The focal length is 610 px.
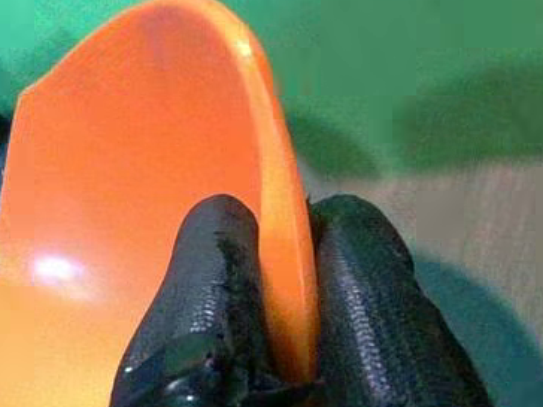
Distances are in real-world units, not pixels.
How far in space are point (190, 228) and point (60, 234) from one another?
15.9 centimetres

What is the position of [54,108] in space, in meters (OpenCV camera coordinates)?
(-0.075, -0.033, 0.201)

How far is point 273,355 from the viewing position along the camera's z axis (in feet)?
0.233

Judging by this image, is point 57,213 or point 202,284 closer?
point 202,284

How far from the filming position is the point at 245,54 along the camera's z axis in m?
0.097

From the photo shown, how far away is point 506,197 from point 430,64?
0.078 metres

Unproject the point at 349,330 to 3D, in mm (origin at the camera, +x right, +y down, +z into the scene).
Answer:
(8, 14, 67)

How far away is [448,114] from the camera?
303 millimetres

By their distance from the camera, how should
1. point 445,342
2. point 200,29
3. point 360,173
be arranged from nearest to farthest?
point 445,342 → point 200,29 → point 360,173

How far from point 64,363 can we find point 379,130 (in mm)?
204

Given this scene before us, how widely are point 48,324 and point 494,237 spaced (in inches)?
8.05

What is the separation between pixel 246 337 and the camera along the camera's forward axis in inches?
2.61

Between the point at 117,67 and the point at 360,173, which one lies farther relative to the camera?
the point at 360,173

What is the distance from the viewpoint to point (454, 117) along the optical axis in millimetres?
303

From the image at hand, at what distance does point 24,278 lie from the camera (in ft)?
0.756

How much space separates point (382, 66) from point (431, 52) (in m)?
0.028

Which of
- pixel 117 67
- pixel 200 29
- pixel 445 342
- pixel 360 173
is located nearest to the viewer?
pixel 445 342

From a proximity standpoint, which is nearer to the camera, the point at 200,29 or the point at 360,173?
the point at 200,29

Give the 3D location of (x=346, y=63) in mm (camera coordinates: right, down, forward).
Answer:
(38, -71, 305)

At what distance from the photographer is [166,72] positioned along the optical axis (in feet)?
0.489

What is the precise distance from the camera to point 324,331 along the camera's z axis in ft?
0.232

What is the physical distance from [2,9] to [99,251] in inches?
12.57

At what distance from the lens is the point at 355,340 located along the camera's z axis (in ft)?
0.216
